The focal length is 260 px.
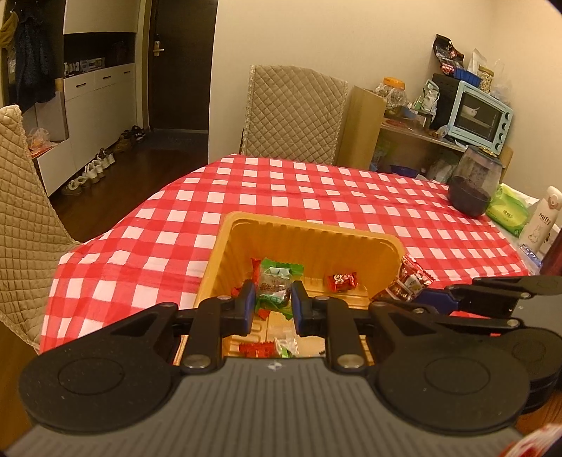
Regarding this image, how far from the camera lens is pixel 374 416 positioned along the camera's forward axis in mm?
39

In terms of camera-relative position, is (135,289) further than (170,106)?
No

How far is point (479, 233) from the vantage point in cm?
46.4

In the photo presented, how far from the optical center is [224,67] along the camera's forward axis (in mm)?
1139

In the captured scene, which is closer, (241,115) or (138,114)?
(241,115)

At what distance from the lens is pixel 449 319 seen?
0.109 m

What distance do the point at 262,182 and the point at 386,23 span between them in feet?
3.997

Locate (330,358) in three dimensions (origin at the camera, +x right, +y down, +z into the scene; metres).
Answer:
(0.015, 0.036, 0.062)

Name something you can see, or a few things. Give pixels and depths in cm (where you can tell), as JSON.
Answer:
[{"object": "blue oven", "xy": [479, 114], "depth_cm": 95.9}, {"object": "green wipes pack", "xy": [508, 211]}, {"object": "dark jar", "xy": [472, 188], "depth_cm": 48.5}, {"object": "yellow plastic tray", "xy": [309, 232], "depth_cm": 29.5}, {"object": "small red candy", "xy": [341, 281], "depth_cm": 29.4}, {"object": "white bottle", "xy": [543, 220]}]

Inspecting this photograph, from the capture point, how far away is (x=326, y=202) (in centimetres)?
46.3

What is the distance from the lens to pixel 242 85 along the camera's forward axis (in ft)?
3.917

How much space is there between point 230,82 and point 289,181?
3.107 ft

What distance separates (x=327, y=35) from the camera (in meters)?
1.039

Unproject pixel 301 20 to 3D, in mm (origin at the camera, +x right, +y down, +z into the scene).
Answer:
(135, -982, 996)

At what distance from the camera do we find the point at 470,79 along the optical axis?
83.4 centimetres

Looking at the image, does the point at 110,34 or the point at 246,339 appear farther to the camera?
the point at 110,34

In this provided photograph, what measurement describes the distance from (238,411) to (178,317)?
0.055 metres

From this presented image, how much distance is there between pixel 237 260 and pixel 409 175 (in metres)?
1.306
